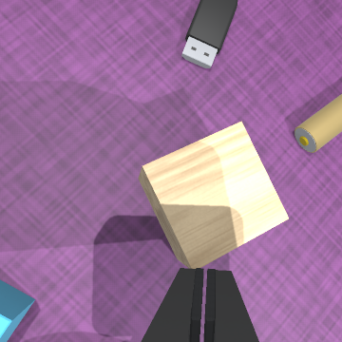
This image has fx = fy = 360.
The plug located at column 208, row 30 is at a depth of 16 centimetres.
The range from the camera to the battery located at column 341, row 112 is 16 centimetres.
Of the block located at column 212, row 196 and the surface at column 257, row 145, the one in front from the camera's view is the block located at column 212, row 196.
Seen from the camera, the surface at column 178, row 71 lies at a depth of 16 centimetres.
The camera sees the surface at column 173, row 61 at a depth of 17 centimetres.
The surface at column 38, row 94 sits 16 centimetres from the camera.
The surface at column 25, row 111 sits 15 centimetres from the camera.
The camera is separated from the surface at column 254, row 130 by 17 centimetres.
